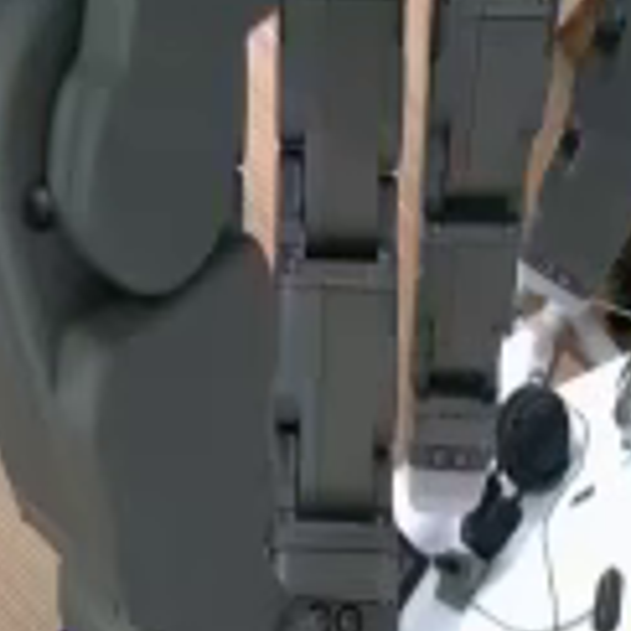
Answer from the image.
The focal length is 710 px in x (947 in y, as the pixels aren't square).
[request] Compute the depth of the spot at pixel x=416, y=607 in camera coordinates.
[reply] I'd say 112.6 cm.
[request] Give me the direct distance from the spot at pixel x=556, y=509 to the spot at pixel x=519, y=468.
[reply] Close to 7.2 cm.
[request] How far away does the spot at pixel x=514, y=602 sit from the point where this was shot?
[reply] Around 88.3 cm.
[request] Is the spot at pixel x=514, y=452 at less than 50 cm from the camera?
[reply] nope
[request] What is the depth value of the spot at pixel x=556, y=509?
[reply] It's about 94.5 cm away.
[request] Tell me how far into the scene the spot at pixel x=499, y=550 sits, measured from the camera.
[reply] About 99.4 cm from the camera.
